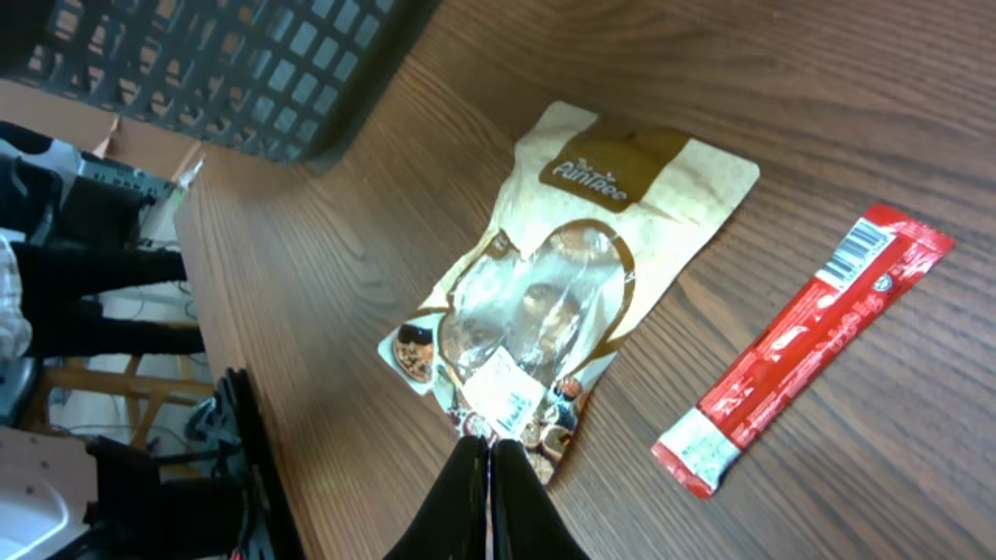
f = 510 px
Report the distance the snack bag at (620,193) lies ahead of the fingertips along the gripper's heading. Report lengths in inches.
About 8.3in along the axis.
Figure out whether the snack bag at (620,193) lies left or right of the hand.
That's right.
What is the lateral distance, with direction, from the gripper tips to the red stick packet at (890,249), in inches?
From here, 6.8in right.
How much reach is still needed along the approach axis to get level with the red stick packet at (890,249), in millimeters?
132mm or so.
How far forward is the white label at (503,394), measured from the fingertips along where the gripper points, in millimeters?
Around 166mm to go.
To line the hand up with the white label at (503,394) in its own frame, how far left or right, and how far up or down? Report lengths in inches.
It's 0.2in right and 4.4in down in the gripper's frame.
